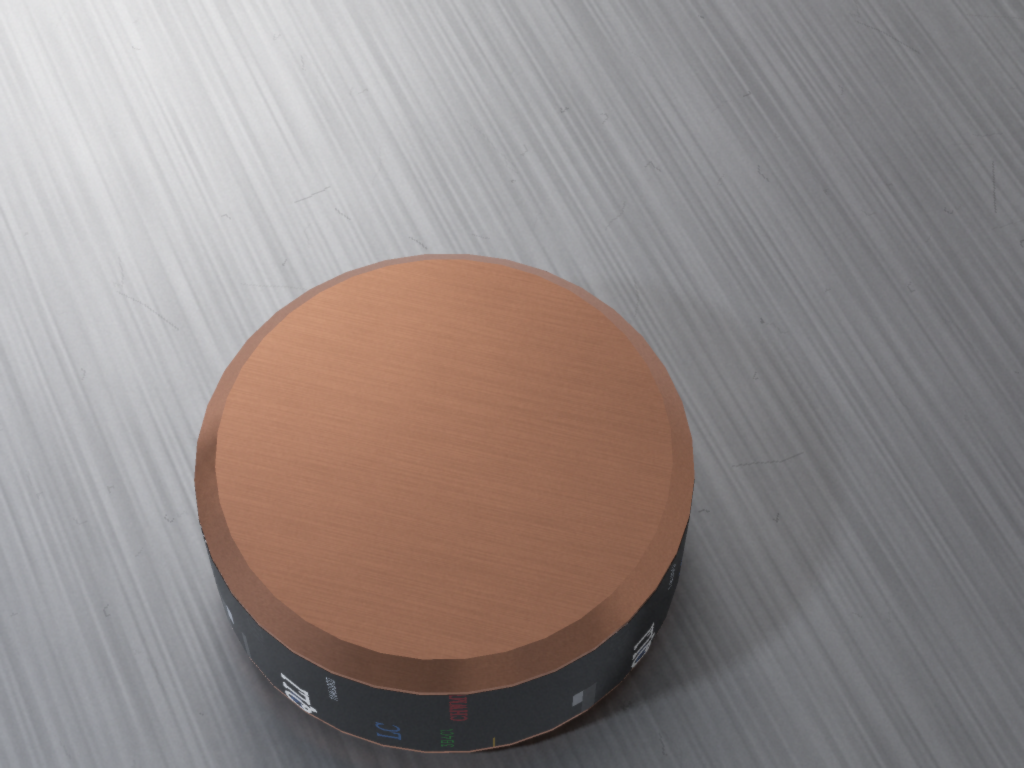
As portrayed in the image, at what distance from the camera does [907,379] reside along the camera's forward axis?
0.390 meters

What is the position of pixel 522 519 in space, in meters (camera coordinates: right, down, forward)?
(0.002, 0.022, 0.335)

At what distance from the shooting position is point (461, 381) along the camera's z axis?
13.71 inches

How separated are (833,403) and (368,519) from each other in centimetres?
10.2

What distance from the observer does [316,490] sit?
0.337 metres

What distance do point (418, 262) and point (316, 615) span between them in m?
0.070

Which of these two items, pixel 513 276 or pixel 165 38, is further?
pixel 165 38

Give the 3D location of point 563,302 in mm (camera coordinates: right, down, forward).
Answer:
(9, -14, 357)

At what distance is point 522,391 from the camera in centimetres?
34.7

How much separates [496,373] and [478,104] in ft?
0.307

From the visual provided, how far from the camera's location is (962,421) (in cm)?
38.5

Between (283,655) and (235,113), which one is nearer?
(283,655)

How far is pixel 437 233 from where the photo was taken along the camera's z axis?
40.7cm

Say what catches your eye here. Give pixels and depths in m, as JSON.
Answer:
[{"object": "can", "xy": [445, 500], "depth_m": 0.336}]

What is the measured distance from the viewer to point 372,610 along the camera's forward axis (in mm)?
326

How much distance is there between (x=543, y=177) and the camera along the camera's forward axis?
414mm

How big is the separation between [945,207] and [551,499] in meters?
0.123

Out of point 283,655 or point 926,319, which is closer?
point 283,655
